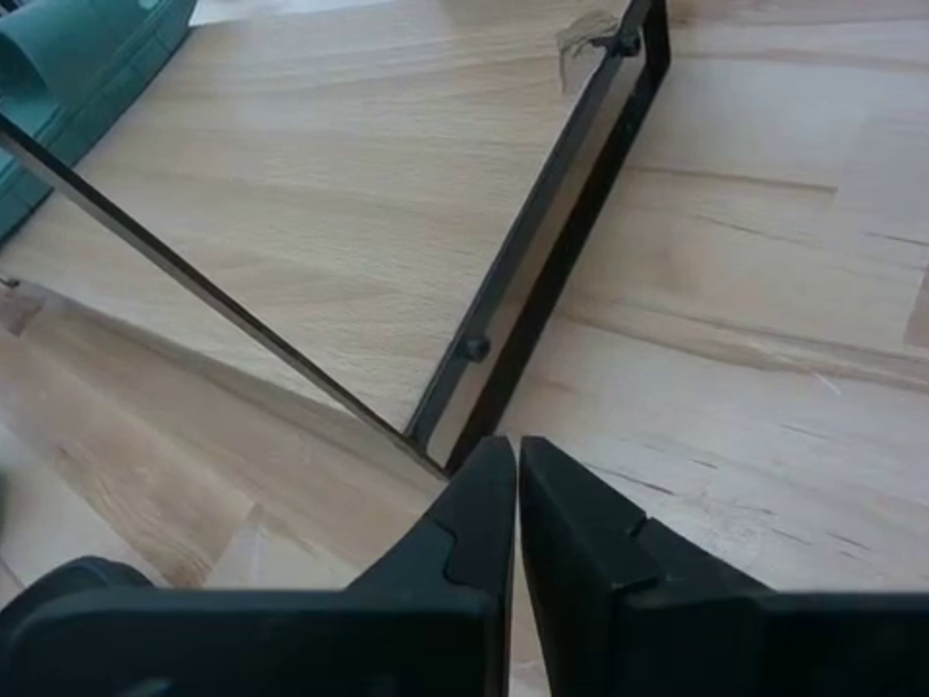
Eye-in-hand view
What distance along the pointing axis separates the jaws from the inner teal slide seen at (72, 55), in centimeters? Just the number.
30.1
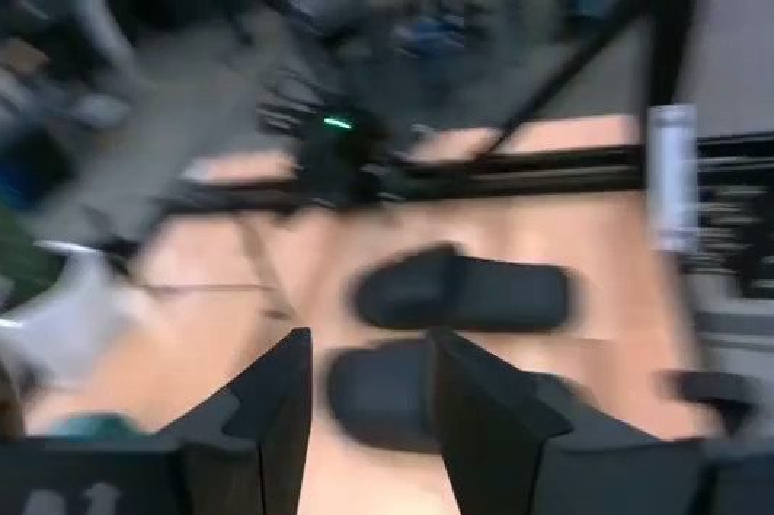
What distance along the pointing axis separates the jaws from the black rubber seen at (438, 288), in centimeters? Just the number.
33.5
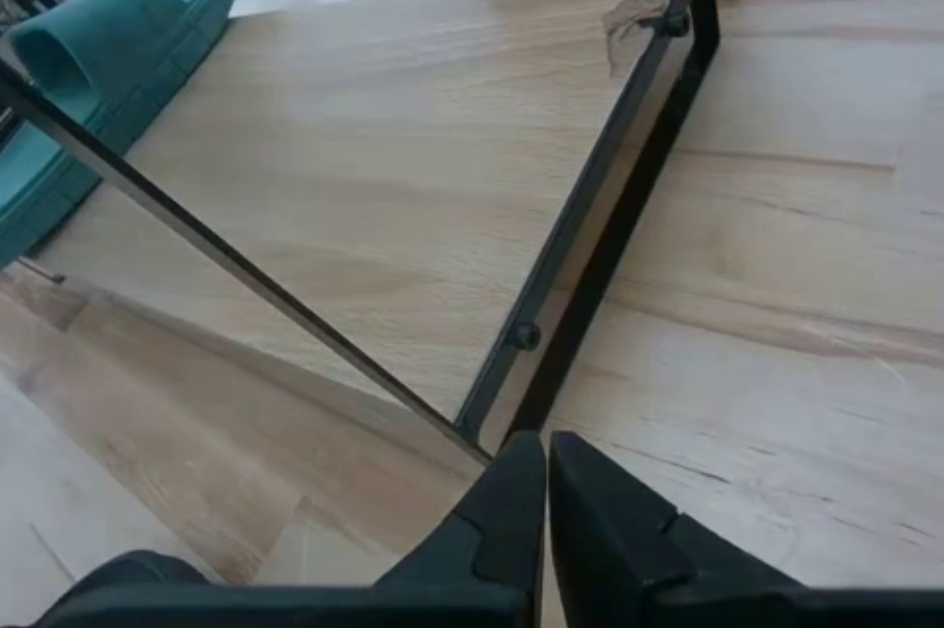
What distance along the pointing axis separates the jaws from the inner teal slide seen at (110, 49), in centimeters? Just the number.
30.3
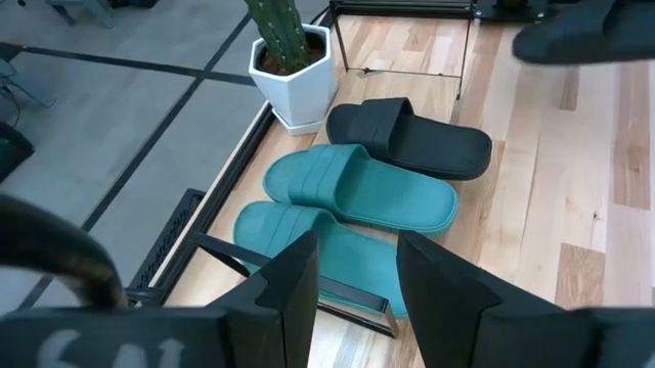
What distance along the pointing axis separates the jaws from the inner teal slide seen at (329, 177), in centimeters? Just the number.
31.9
